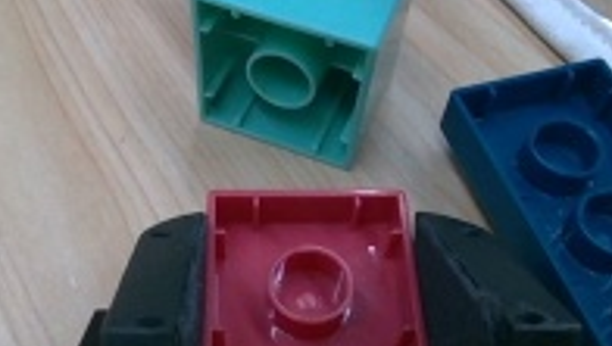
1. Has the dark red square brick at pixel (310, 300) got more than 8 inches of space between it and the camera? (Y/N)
N.
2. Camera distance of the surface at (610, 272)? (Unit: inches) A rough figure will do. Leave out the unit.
4
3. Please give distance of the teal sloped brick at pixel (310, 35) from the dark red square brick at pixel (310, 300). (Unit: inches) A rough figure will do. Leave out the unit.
2
